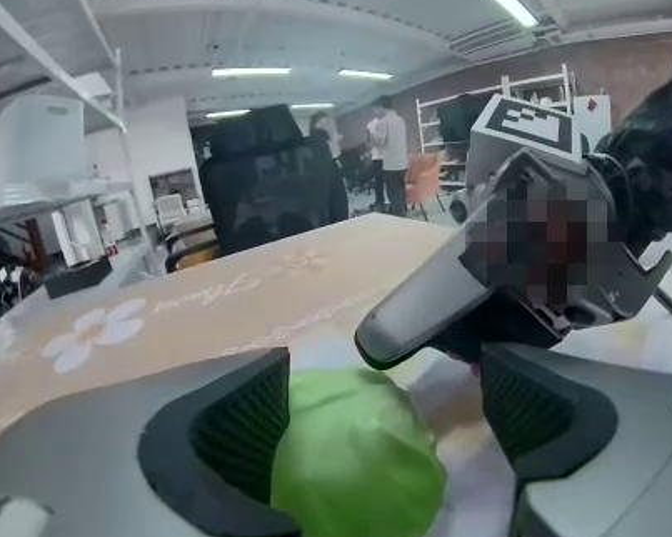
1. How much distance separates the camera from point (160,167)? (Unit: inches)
approximately 170.1 inches
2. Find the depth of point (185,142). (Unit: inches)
approximately 172.2 inches
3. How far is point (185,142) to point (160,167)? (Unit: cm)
approximately 70.3 centimeters
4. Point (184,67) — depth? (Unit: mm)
approximately 3046 millimeters
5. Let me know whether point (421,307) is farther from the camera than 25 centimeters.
nope
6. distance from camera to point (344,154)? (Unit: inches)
approximately 171.4 inches
